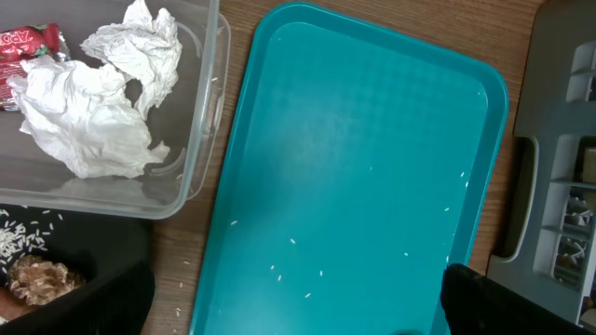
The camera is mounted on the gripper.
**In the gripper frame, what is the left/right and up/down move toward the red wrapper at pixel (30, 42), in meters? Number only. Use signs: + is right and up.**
-0.219, 0.057

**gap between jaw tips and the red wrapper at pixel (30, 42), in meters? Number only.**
0.298

